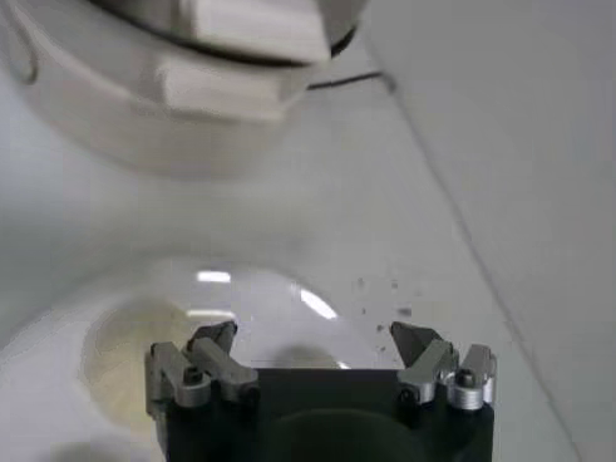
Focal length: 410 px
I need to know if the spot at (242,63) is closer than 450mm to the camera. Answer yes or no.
yes

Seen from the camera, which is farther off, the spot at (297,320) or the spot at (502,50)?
The spot at (502,50) is more distant.

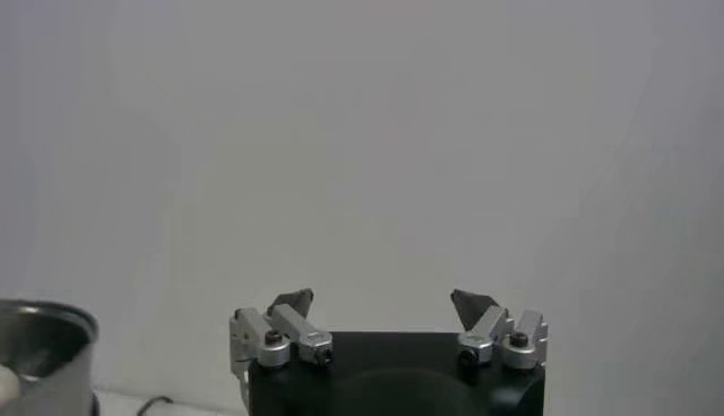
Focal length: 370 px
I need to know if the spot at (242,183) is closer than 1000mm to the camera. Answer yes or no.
yes

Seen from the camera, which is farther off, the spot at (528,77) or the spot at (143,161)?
The spot at (143,161) is more distant.

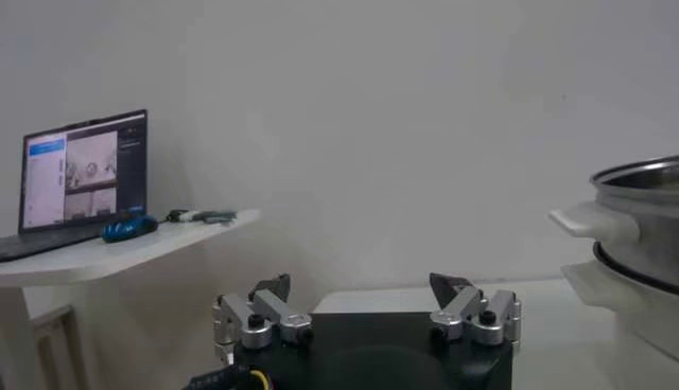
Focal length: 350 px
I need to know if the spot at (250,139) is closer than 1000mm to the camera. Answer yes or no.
yes

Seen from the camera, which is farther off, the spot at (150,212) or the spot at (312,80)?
The spot at (150,212) is more distant.

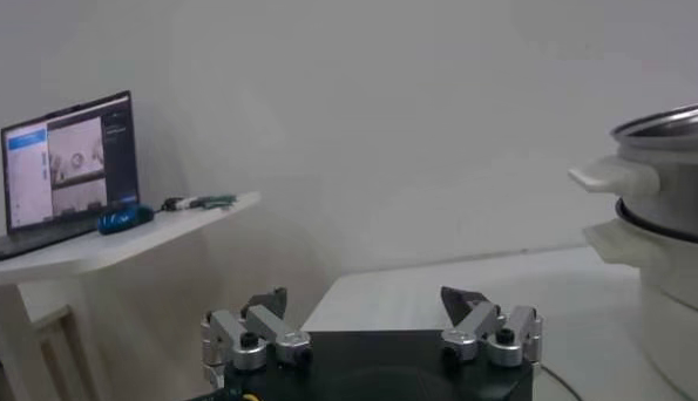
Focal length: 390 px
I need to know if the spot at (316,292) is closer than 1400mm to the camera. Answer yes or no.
yes

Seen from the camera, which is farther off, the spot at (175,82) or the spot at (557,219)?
The spot at (175,82) is more distant.

